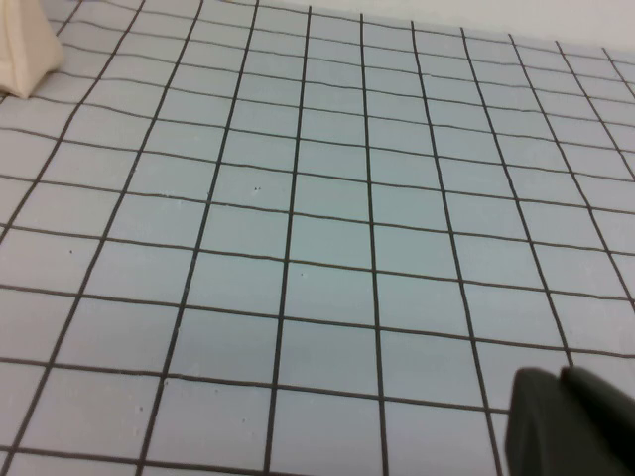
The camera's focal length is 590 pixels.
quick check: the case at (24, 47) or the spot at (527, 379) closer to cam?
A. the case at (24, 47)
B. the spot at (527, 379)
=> B.
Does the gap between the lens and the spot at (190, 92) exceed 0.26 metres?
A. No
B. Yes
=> B.
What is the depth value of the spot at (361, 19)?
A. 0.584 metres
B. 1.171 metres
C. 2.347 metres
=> A.
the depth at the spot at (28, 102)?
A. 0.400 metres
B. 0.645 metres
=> A.
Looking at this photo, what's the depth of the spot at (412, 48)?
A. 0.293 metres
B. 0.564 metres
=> B.
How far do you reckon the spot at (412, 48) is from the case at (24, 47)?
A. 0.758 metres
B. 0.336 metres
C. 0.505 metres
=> B.
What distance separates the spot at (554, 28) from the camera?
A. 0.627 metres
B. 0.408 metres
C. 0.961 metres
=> A.
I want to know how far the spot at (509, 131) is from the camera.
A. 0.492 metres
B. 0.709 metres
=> A.
